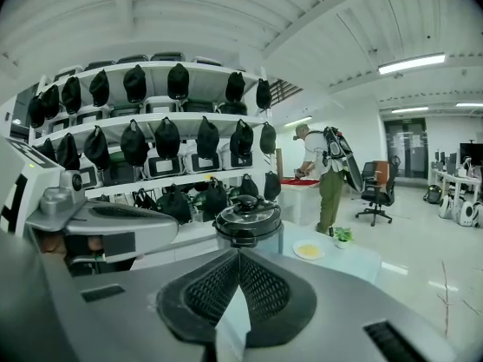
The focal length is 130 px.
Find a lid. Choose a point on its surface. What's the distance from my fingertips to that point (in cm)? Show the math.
Where the fingertips would meet: at (230, 244), depth: about 10.7 cm
Lid: at (252, 218), depth: about 42.5 cm
Ahead = object depth - fingertip depth = 42.5 - 10.7 = 31.8 cm
Right of the fingertips: about 5.4 cm
Down from the fingertips: about 6.5 cm
Straight-line distance = sqrt(ahead^2 + right^2 + down^2) = sqrt(31.8^2 + 5.4^2 + 6.5^2) = 32.9 cm
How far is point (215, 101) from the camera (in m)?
1.386
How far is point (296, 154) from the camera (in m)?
4.632
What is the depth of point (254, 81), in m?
1.031
